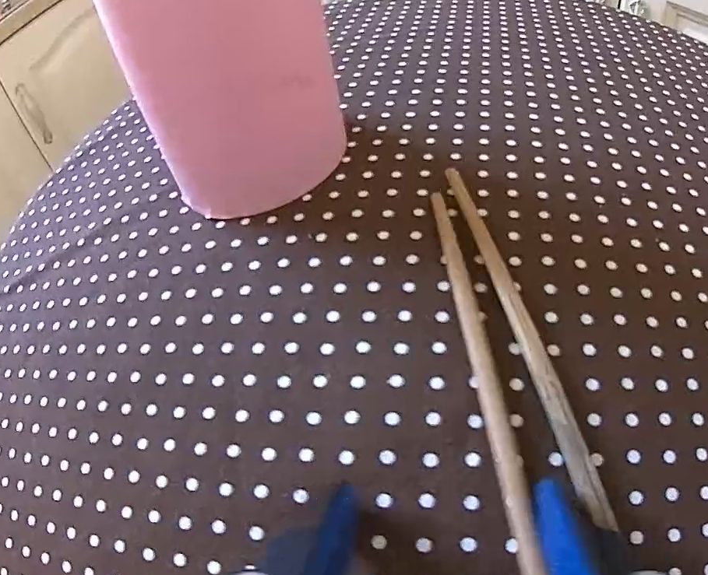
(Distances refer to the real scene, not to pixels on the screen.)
Question: The point at (311, 136) and the point at (579, 441): distance?
Answer: About 157 millimeters.

Question: Could you figure out which of the point at (311, 136) and the point at (579, 441) is farther away?
Answer: The point at (311, 136).

Question: Taking depth into account, what's the distance between the point at (143, 278) and the point at (132, 507)?
Answer: About 102 millimeters.

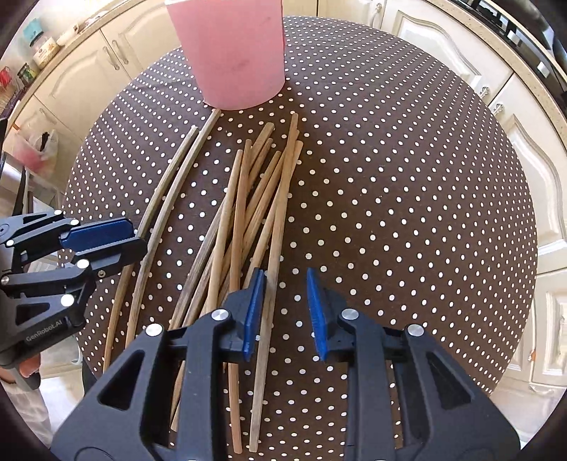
Question: The point at (113, 155) and the point at (186, 199): distance?
Answer: About 106 millimeters.

Question: Could you figure out which of the point at (113, 155) and the point at (279, 400) is farther away?
Answer: The point at (113, 155).

Question: Taking depth into account, what's the distance between the point at (191, 283) and the point at (227, 39)?
Answer: About 151 millimeters.

